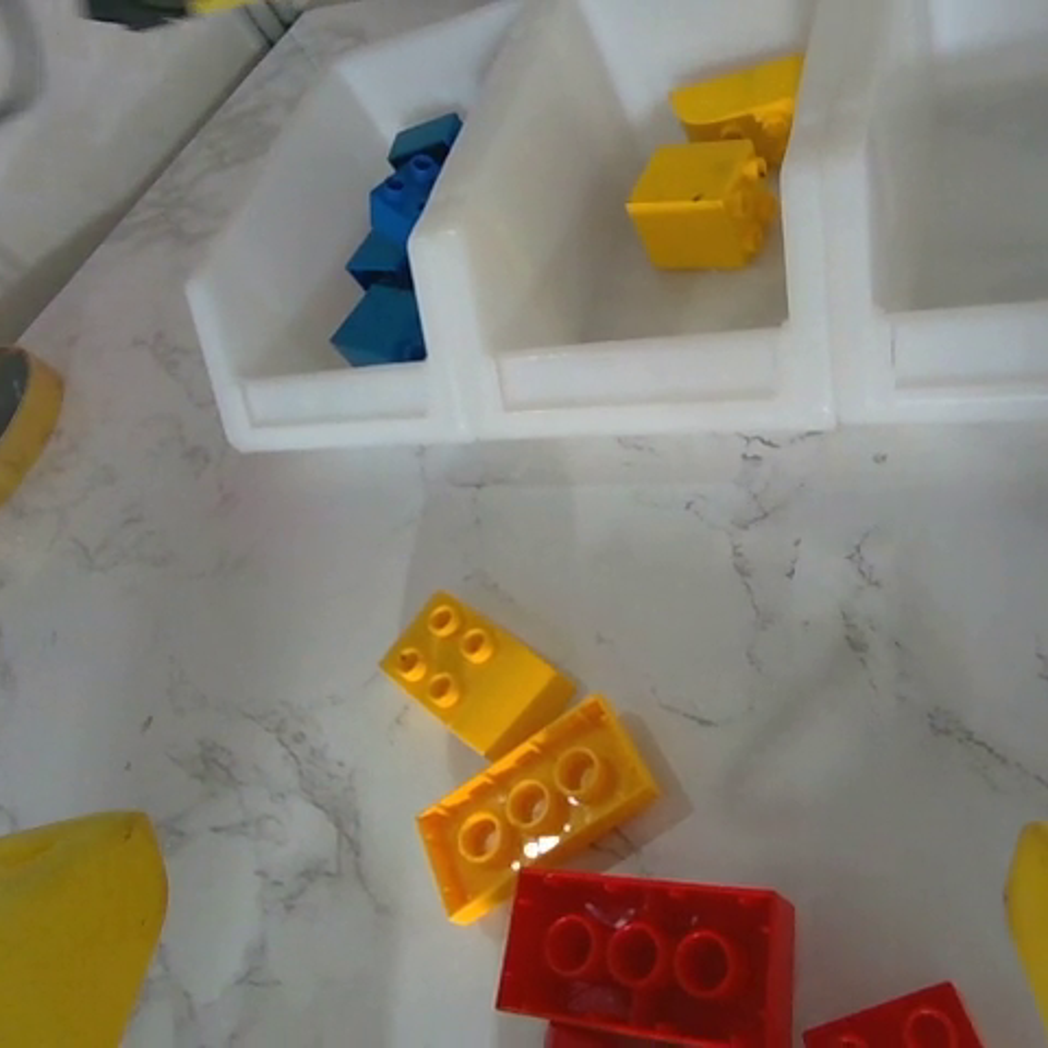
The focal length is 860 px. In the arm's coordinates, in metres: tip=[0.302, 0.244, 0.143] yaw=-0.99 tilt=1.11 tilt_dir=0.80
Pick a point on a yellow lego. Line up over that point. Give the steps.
Yellow lego: at (573, 780)
Spot straight below the gripper: (827, 1012)
Gap right in the image ≈ -0.057 m
Gap up in the image ≈ 0.057 m
Image right, in the arm's axes = (cos(yaw), sin(yaw)) = (cos(-0.99), sin(-0.99)) = (0.549, -0.836)
Image up, in the arm's axes = (-sin(yaw), cos(yaw)) = (0.836, 0.549)
Move = gap right × image right + gap up × image up = -0.057 × (0.549, -0.836) + 0.057 × (0.836, 0.549) = (0.016, 0.079) m
Goal = tip + move = (0.302, 0.244) + (0.016, 0.079) = (0.318, 0.323) m
Distance to move = √(0.016² + 0.079²) = 0.081 m
Lined up already (within 0.02 m)? 0.081 ≥ 0.02, so no
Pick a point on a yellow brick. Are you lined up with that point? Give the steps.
Yellow brick: at (704, 208)
Spot straight below the gripper: (827, 1012)
Gap right in the image ≈ 0.005 m, after correcting for the viewing angle (in raw pixels, the point is left of the landing spot)
Gap up in the image ≈ 0.239 m
Image right, in the arm's axes = (cos(yaw), sin(yaw)) = (cos(-0.99), sin(-0.99)) = (0.549, -0.836)
Image up, in the arm's axes = (-sin(yaw), cos(yaw)) = (0.836, 0.549)
Move = gap right × image right + gap up × image up = 0.005 × (0.549, -0.836) + 0.239 × (0.836, 0.549) = (0.203, 0.127) m
Goal = tip + move = (0.302, 0.244) + (0.203, 0.127) = (0.505, 0.371) m
Distance to move = √(0.203² + 0.127²) = 0.239 m
Lined up (within 0.02 m)? 0.239 ≥ 0.02, so no
